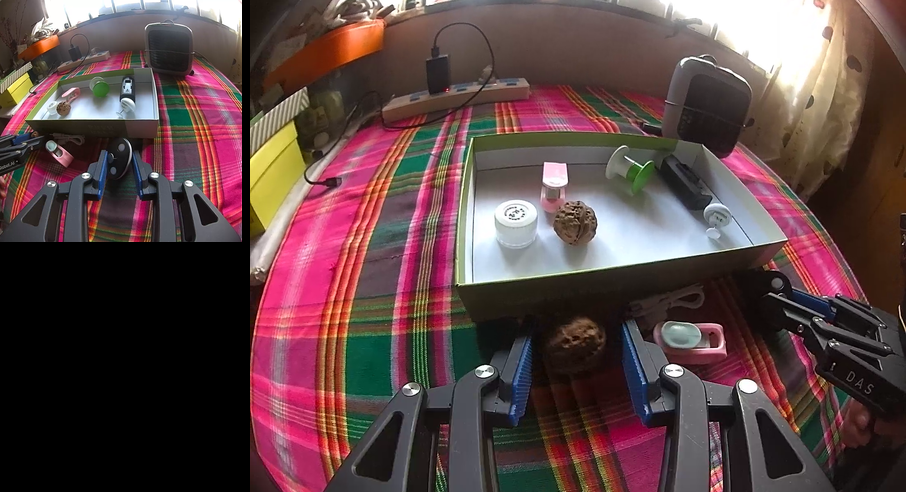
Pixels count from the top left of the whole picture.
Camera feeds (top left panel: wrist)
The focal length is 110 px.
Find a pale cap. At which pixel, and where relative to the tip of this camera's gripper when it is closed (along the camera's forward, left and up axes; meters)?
(51, 145), offset (0.008, 0.095, 0.007)

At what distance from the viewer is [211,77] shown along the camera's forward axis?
9.25 inches

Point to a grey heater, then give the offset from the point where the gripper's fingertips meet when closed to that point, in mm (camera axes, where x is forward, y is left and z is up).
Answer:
(169, 48), offset (73, -111, 202)

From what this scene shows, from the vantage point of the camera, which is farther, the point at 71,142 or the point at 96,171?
the point at 71,142

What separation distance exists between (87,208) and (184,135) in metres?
0.151

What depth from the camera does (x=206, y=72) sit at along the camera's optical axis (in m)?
0.260

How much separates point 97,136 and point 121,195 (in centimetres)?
8.8

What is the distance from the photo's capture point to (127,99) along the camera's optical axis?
166mm

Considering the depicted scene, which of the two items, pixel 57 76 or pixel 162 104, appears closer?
pixel 162 104

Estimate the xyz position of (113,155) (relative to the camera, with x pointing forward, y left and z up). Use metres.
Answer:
(0.115, 0.008, -0.036)

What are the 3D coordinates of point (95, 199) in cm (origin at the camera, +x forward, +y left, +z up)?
(6.3, 1.7, -5.3)

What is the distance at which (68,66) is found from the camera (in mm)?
448

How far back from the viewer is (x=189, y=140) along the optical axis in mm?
132

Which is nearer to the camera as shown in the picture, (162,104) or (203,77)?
(162,104)

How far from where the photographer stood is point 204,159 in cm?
10.9

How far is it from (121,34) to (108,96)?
1.448 feet

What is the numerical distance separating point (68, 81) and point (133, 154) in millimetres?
254

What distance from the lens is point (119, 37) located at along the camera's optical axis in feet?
1.516

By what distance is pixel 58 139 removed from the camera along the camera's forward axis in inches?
6.26

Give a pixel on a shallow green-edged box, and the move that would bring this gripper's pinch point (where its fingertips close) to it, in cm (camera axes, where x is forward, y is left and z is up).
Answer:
(91, 128), offset (1.8, 3.6, 3.1)
